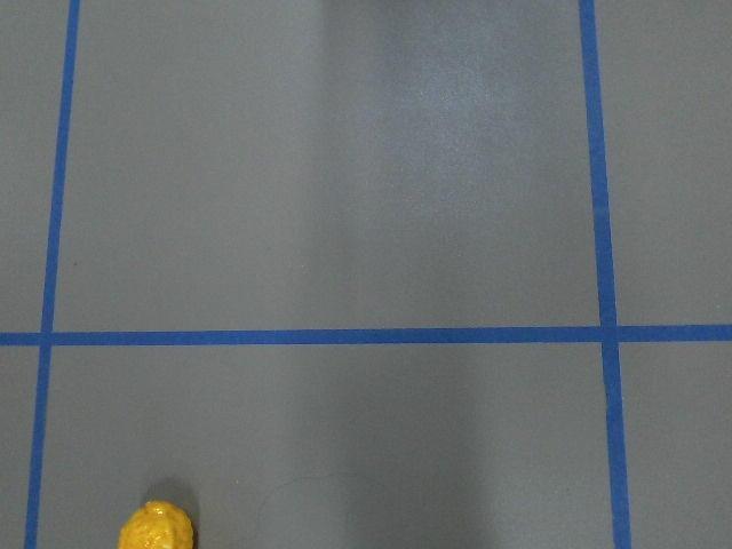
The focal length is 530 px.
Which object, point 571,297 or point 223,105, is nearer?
point 571,297

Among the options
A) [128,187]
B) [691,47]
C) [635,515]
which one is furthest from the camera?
[128,187]

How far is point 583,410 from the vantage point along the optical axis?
1.084 feet

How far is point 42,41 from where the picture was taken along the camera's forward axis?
43.4 centimetres

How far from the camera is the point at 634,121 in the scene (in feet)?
1.14

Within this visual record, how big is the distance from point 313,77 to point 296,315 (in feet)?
0.58

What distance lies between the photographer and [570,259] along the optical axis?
1.126 ft

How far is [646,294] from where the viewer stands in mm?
333

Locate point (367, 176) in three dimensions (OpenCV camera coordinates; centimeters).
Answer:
(0.1, -6.8, 37.3)

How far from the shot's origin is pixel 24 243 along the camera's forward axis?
1.357ft

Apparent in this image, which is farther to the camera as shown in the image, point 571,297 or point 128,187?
point 128,187

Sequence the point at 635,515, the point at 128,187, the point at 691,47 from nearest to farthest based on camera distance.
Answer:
the point at 635,515 < the point at 691,47 < the point at 128,187

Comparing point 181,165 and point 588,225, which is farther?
point 181,165

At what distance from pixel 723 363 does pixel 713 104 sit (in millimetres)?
165

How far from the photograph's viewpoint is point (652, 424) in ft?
1.06

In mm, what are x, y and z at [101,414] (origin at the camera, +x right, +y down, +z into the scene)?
(-194, 104, 385)

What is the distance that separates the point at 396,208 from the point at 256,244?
0.340 ft

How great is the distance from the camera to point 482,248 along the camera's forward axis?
0.35 m

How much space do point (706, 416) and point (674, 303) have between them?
0.230 ft

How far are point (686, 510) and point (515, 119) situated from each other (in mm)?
267

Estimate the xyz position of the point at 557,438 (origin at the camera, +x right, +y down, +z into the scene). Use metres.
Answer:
(0.120, 0.104, 0.331)

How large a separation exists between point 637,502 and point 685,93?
0.26 m

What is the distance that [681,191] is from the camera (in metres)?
0.34
